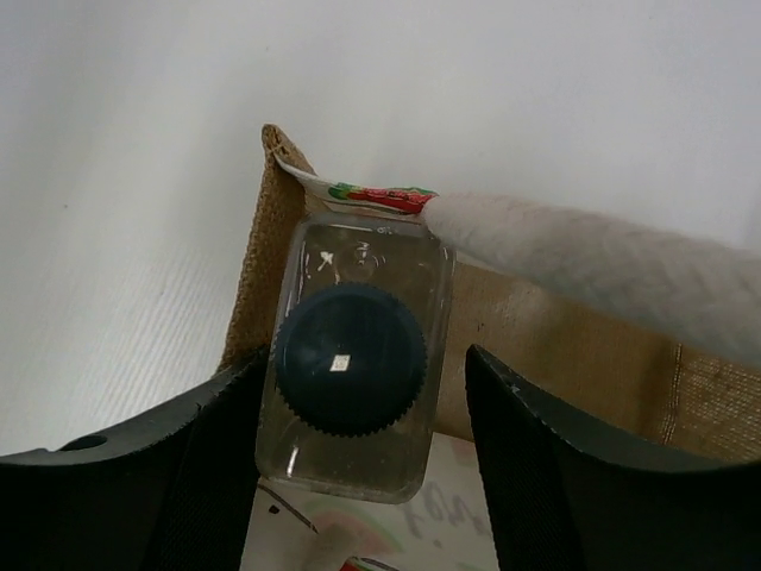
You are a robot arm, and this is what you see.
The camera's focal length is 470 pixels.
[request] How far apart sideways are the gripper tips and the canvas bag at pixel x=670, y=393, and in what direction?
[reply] Should be 166 mm right.
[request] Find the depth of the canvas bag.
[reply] That's 259 mm.
